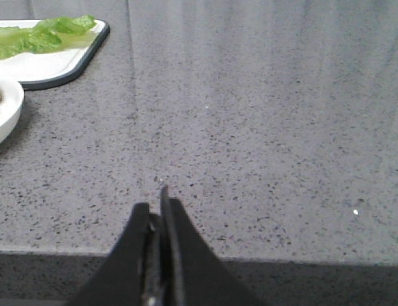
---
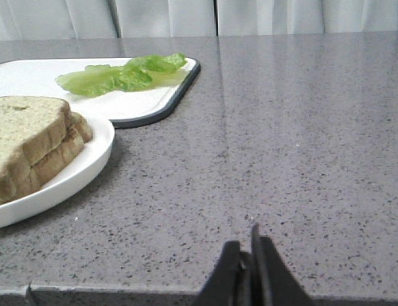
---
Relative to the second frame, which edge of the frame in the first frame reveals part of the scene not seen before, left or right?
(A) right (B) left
A
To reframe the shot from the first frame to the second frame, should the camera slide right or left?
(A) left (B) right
A
